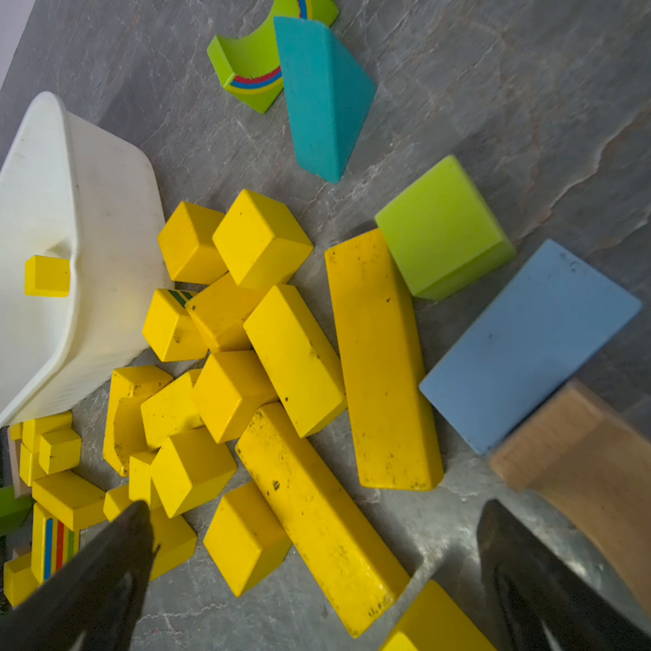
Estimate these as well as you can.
Question: Tell me the distance from the viewpoint to the yellow cube @ 260,238. Measure in inches. Return JSON.
Answer: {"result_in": 6.3}

Question: How wide should I open the fingers to get around the yellow cube @ 260,238 in inches? Return JSON.
Answer: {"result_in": 1.5}

Question: How far from the blue block @ 560,310 is the yellow cube @ 260,238 in inches? Return JSON.
Answer: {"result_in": 4.4}

